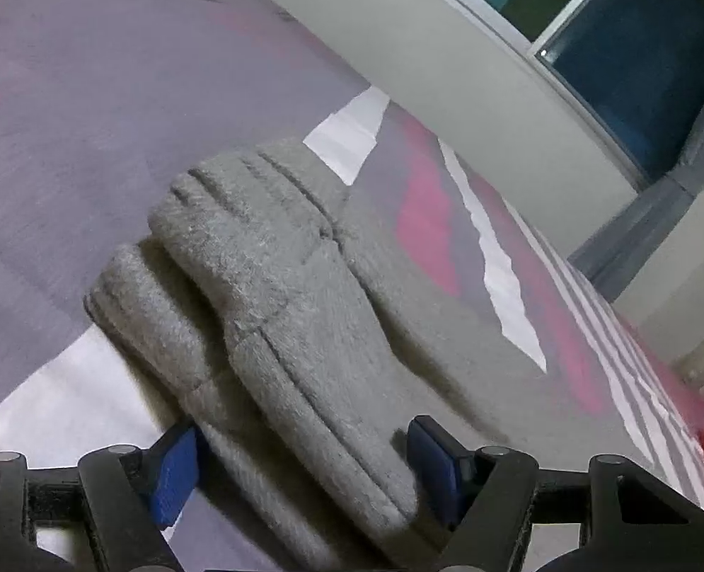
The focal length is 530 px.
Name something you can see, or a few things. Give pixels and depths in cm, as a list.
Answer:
- grey pants [279, 306]: 13.0 cm

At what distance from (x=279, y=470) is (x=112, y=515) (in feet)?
0.19

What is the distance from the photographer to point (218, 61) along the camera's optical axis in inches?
16.10

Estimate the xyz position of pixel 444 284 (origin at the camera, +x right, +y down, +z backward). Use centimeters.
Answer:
(6.5, -0.1, -37.0)

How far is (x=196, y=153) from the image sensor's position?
0.25 meters

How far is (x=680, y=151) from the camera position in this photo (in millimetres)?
1936

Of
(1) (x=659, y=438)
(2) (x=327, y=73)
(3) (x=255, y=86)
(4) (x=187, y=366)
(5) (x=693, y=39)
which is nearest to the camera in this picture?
(4) (x=187, y=366)

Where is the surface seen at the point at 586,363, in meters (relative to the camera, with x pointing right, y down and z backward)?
(0.256, 0.082, -0.531)

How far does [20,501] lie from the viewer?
0.07m

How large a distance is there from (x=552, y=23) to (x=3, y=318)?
2.17 meters

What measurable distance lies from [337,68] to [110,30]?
0.66 metres

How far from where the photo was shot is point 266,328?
12.4 cm

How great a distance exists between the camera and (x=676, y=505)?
0.07 meters

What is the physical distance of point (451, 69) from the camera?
1.84 metres

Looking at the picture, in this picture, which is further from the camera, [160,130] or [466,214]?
[466,214]

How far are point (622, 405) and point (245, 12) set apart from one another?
0.76 metres

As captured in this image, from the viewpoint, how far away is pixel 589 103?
1.91 metres

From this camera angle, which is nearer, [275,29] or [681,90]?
[275,29]
